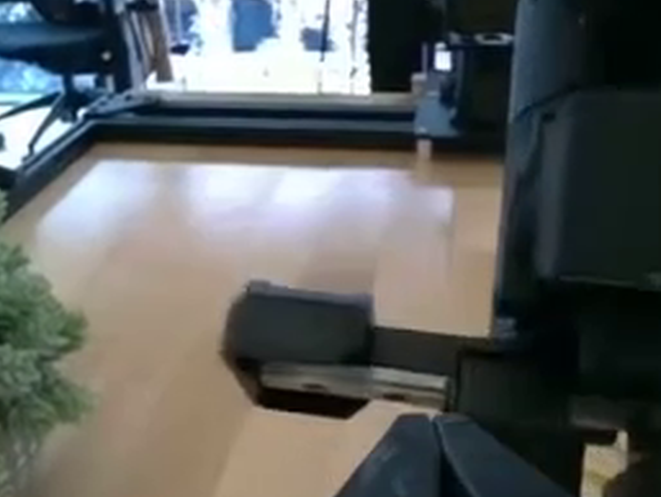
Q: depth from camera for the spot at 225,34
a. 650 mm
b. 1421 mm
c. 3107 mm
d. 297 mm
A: c
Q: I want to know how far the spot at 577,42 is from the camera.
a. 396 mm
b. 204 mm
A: b
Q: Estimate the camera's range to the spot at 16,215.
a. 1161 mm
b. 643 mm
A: b
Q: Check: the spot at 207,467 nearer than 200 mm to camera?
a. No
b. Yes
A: a
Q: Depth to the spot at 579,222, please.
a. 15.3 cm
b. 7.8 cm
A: a
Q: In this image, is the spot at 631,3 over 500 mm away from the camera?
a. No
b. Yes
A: a
